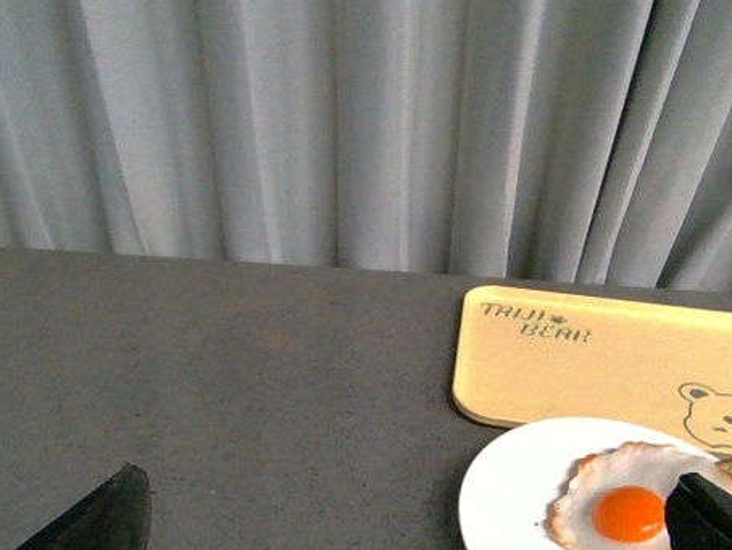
From the wrist camera's point of view, how high or low is the plate near (536, 523) relative to the gripper's aim? No need to be exact. Spell it out.
down: twenty-three centimetres
Looking at the image, is the plate near (536, 523) situated on the gripper's left or right?
right
Quick check: fingertips to the plate near (536, 523), along the approach axis, how far? No need to be exact. Spell it out.
twenty-two centimetres
